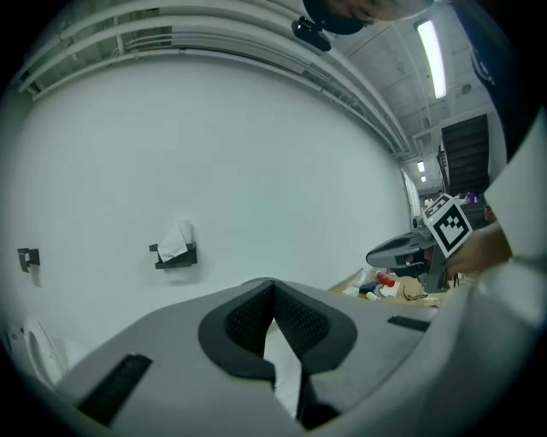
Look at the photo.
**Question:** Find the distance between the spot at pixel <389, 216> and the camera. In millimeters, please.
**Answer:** Around 1561 millimeters.

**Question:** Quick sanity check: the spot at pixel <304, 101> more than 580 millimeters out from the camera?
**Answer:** Yes.

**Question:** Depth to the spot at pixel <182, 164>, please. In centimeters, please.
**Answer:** Around 51.2 centimeters.

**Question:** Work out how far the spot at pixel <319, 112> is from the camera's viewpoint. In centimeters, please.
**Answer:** Around 102.2 centimeters.

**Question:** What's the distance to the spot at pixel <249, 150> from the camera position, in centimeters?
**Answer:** Around 66.9 centimeters.

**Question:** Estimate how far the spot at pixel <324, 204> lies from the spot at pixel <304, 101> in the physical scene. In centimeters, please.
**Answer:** Around 100.5 centimeters.

